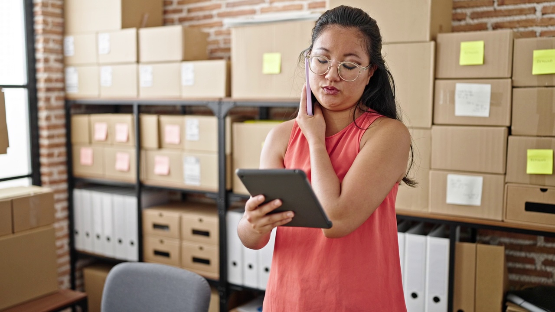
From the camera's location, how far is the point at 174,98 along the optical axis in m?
2.86

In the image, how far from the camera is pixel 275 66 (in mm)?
2510

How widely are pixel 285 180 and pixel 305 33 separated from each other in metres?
1.68

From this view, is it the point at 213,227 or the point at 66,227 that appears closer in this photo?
the point at 213,227

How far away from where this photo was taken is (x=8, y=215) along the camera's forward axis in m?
2.13

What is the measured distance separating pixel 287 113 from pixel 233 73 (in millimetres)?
470

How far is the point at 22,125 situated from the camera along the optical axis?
3.21 meters

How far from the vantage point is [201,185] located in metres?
2.83

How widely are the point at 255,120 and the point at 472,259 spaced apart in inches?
55.4

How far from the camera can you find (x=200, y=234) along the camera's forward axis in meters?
2.90

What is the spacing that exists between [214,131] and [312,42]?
1627 millimetres

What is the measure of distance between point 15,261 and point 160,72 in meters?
1.32

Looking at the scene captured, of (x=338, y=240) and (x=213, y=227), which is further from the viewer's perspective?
(x=213, y=227)

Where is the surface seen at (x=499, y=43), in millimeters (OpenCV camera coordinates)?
(928, -469, 1984)

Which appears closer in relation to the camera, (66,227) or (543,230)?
(543,230)

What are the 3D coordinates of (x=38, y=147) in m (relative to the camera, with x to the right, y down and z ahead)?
(-1.65, -0.06, 3.26)

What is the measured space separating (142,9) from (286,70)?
4.17 ft

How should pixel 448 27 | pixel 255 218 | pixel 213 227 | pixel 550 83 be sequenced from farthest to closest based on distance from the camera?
pixel 213 227 → pixel 448 27 → pixel 550 83 → pixel 255 218

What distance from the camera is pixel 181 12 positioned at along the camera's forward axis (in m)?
3.33

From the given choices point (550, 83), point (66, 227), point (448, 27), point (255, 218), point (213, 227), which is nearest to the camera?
point (255, 218)

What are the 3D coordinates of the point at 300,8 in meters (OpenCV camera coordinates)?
(0.14, -0.90, 2.89)

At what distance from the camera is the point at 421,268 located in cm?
221

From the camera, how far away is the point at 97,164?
3205mm
